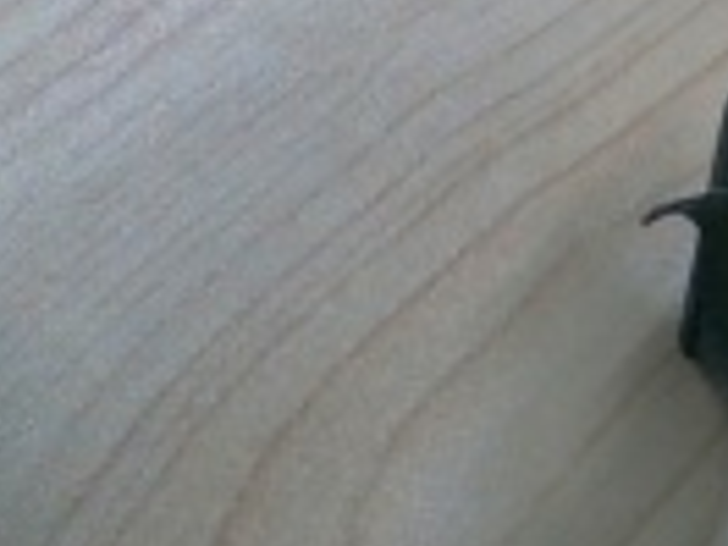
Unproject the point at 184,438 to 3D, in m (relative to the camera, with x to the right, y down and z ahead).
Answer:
(-0.015, 0.014, 0.098)

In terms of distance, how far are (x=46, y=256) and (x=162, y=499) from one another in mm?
23

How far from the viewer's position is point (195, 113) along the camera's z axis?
0.357 feet

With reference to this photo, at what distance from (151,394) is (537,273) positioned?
3.6 cm

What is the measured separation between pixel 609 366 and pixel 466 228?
17mm

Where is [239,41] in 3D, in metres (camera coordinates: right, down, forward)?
(-0.012, -0.022, 0.112)

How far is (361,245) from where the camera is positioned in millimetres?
107

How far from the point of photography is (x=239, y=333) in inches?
4.03

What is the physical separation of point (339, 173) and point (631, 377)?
3.0cm

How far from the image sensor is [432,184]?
4.36 inches

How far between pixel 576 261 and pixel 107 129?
0.04 m

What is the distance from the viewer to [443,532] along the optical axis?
10.0 cm

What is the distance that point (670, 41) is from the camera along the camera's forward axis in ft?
0.40

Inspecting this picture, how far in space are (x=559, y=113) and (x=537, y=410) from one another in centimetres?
2.9

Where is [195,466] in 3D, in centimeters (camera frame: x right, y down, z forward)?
(-1.4, 1.6, 9.8)

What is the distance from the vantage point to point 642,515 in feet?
0.34

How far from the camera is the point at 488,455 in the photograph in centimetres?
10.3

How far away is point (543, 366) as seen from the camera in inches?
4.20
